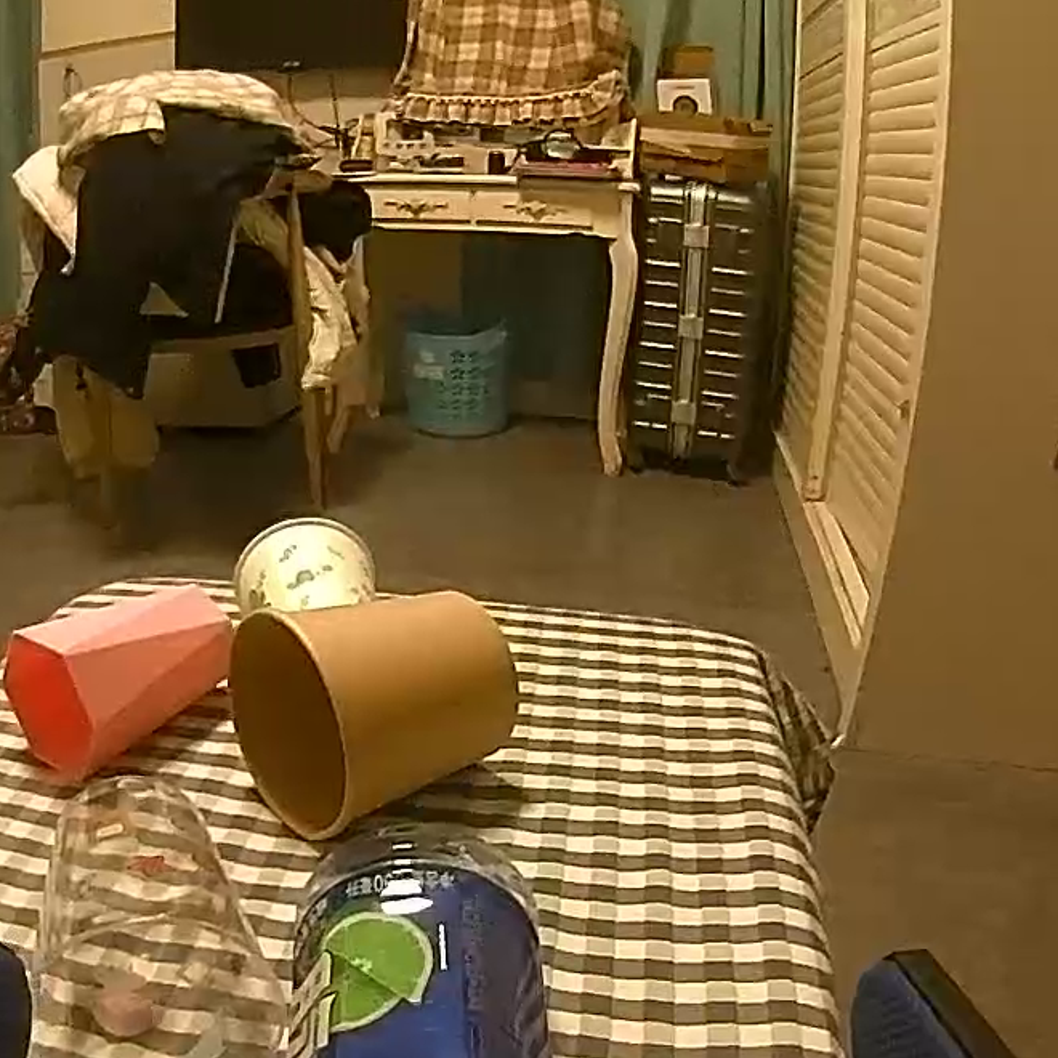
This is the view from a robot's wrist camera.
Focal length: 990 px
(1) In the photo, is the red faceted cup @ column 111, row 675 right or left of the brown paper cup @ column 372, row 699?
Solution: left
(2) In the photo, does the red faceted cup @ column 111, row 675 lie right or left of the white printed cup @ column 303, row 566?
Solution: left
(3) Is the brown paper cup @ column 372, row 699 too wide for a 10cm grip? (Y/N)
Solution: N
